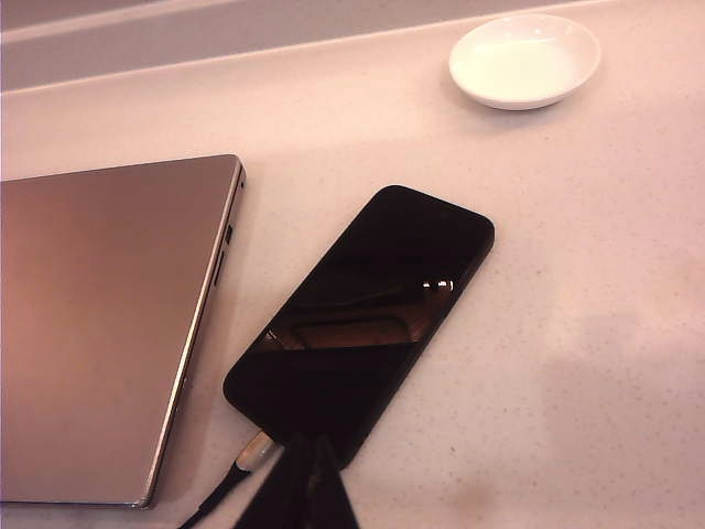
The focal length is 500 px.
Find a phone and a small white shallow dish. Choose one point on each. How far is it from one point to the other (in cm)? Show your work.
Phone: pixel (328, 363), depth ≈ 25.5 cm
Small white shallow dish: pixel (522, 61), depth ≈ 37.3 cm
Offset in the image plane ≈ 24.3 cm
Depth offset = 37.3 - 25.5 = 11.8 cm
Straight-line distance = √(offset in the image plane² + depth offset²) = √(24.3² + 11.8²) = 27.0 cm
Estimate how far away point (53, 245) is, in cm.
33.5
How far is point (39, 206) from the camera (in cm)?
36.2
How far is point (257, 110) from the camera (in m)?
0.413
